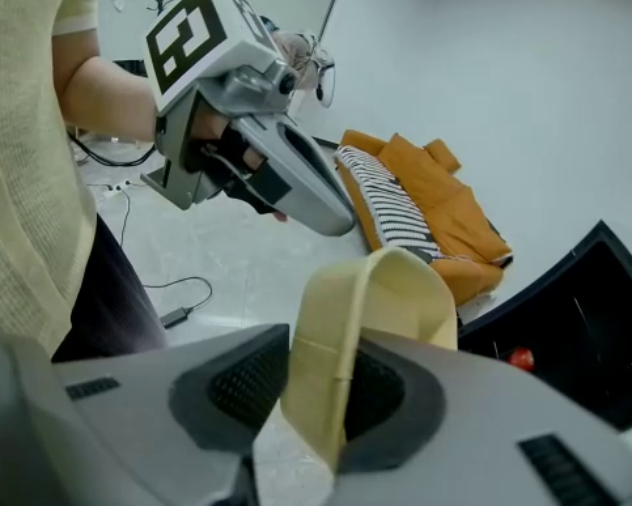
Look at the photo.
For this image, is the surface at 365,117 less than 200 inches away from the camera? Answer: Yes
Estimate the distance from the camera to the surface at 484,187. In inches, please. Leave out the unit. Answer: 42.5
In this photo, does the surface at 246,254 lie less than 20 inches from the point the shot was taken from? Answer: No
The surface at 317,199 is how far from the camera, in inches? Leave out the unit. Answer: 4.6
Depth estimate for the surface at 483,292, please. In inches, please. Leave out the unit. Answer: 41.9
Pick the nearer of the surface at 440,183 and the surface at 318,283. Answer: surface at 318,283
Estimate the true distance between the surface at 483,292 and the surface at 365,117. In inches, please. Leave out the unit. Answer: 77.2
